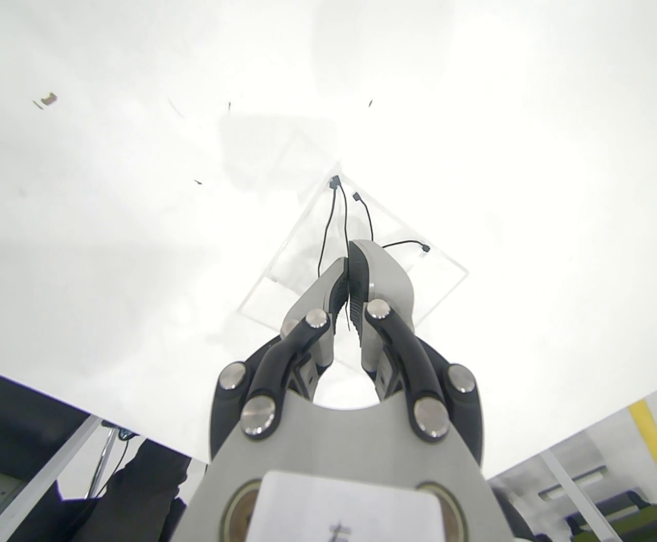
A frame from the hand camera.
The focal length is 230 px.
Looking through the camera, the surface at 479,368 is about 21.4 cm away.
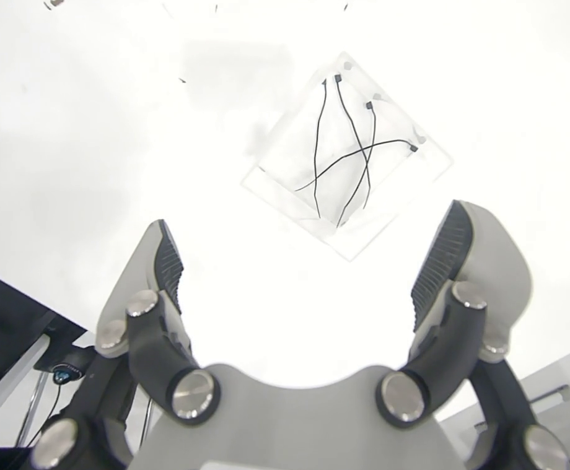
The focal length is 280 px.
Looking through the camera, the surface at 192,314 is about 27.7 cm away.
